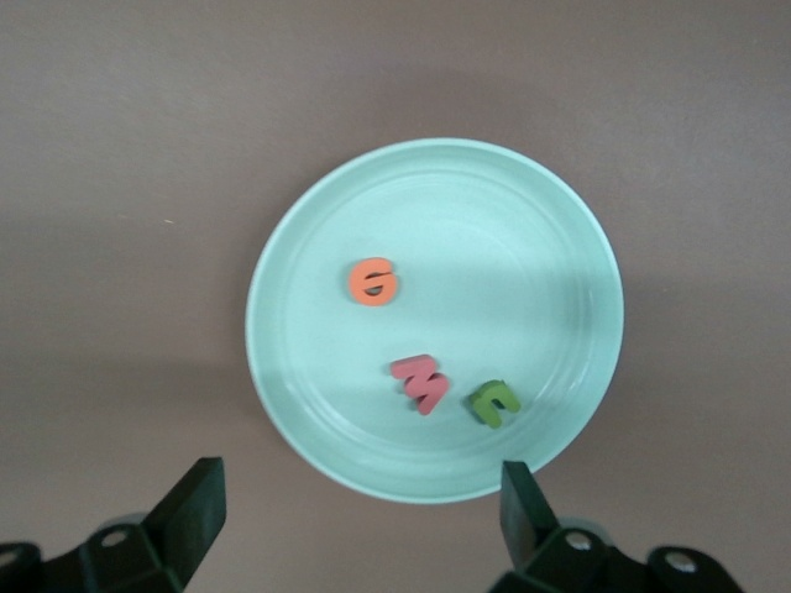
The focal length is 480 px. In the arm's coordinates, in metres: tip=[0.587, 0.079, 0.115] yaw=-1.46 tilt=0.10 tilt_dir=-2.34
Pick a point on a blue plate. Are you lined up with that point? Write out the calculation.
Blue plate: at (509, 295)
Where the gripper would land: (365, 367)
Error right in the image ≈ 0.082 m
Error up in the image ≈ 0.039 m
Image right, in the arm's axes = (cos(yaw), sin(yaw)) = (cos(-1.46), sin(-1.46)) = (0.111, -0.994)
Image up, in the arm's axes = (-sin(yaw), cos(yaw)) = (0.994, 0.111)
Move = error right × image right + error up × image up = 0.082 × (0.111, -0.994) + 0.039 × (0.994, 0.111) = (0.048, -0.077) m
Goal = tip + move = (0.587, 0.079) + (0.048, -0.077) = (0.635, 0.002) m
Length of the move = √(0.048² + (-0.077)²) = 0.091 m
Lined up (within 0.02 m)? 0.091 ≥ 0.02, so no
